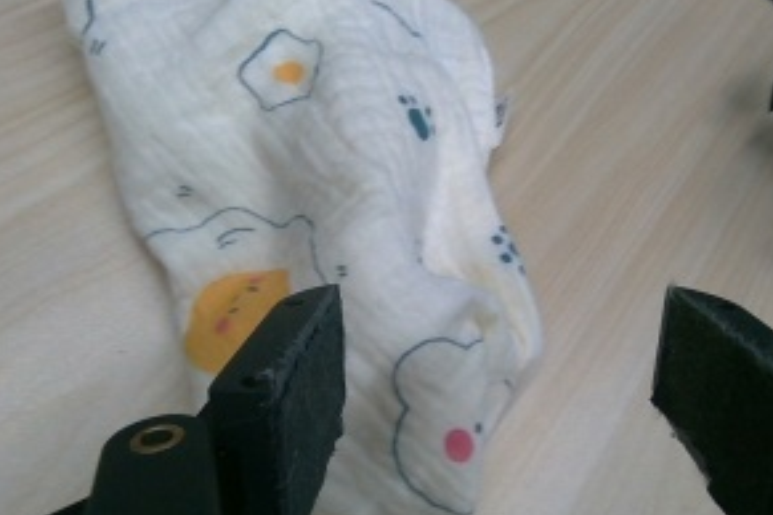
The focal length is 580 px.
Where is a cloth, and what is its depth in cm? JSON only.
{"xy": [296, 94], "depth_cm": 17.0}
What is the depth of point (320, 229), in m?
0.153
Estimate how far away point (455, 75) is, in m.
0.217
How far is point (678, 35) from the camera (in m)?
0.314
